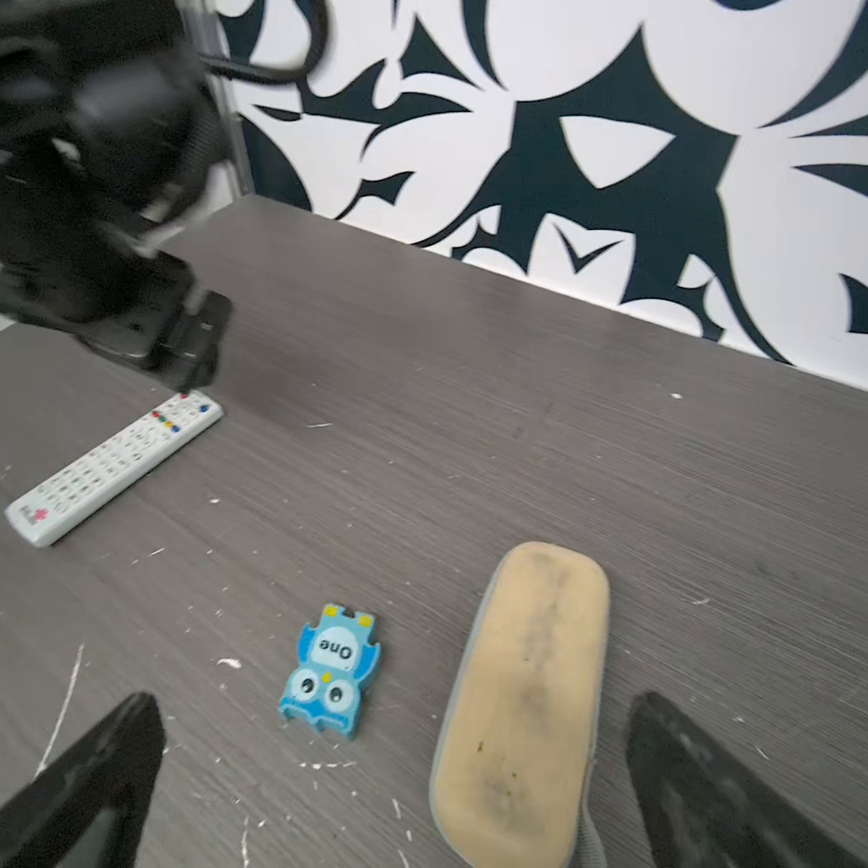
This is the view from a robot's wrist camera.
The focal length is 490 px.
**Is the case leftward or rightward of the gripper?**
Should be right.

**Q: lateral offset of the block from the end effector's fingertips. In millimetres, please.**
38 mm to the left, approximately.

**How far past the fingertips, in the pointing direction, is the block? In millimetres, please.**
It's 152 mm.

